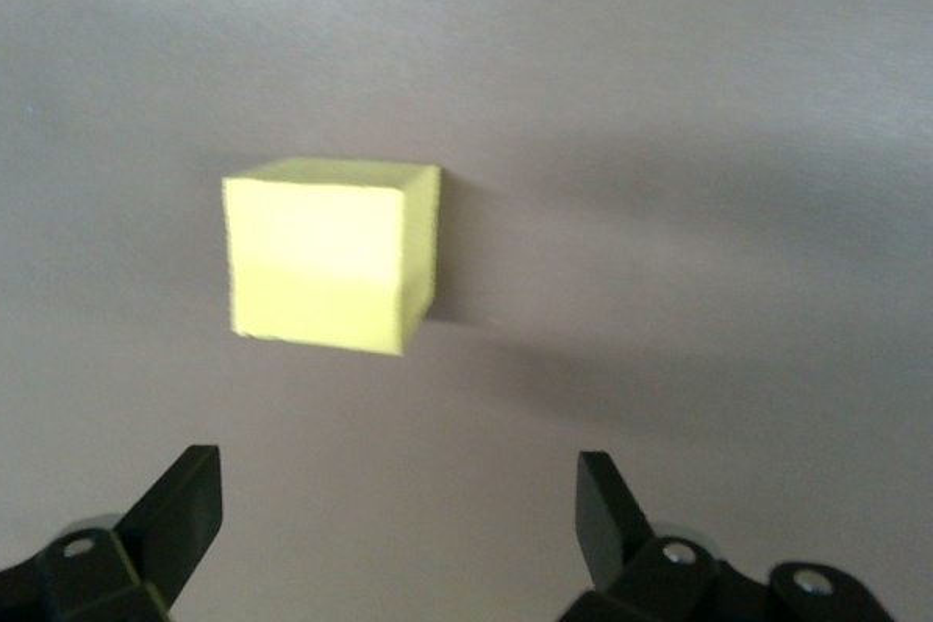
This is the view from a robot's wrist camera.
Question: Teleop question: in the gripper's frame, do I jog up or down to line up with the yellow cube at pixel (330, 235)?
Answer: Up.

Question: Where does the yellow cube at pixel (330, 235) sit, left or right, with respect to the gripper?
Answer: Left.

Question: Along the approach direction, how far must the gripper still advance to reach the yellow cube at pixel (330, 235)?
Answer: 50 millimetres.

